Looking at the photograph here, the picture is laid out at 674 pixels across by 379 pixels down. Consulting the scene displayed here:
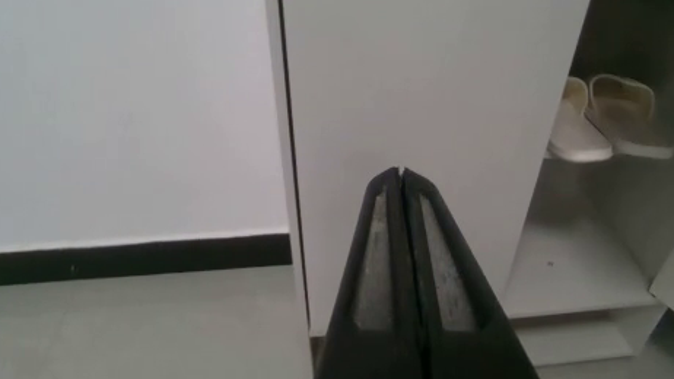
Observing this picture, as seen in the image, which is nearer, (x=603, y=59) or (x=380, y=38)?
(x=380, y=38)

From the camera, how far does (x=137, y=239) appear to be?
74.2cm

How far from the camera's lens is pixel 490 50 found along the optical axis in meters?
0.346

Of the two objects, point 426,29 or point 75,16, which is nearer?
point 426,29

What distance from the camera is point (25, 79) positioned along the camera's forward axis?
0.588 metres

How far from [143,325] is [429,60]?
22.98 inches

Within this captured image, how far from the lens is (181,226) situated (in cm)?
73.5

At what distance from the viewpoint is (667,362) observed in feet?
2.121

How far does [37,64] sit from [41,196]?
0.649ft

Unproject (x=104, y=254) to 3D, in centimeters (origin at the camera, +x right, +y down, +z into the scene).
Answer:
(-35.5, 10.0, 74.5)

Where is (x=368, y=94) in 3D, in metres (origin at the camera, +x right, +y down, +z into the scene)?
(0.023, -0.070, 0.355)

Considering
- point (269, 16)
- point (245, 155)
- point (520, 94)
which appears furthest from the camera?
point (245, 155)

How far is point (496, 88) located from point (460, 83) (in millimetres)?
31

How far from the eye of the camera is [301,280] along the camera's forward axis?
46.3 centimetres

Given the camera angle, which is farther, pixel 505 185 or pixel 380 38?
pixel 505 185

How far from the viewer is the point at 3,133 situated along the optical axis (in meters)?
0.626

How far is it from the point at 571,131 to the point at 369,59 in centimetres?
27.1

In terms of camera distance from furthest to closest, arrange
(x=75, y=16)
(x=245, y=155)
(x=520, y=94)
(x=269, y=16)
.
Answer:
(x=245, y=155), (x=75, y=16), (x=520, y=94), (x=269, y=16)

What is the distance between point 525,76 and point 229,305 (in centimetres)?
54.7

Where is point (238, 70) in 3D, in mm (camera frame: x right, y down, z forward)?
(-121, -146, 602)

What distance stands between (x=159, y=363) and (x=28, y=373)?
6.87 inches

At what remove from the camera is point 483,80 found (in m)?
0.361

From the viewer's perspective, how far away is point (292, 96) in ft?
1.141
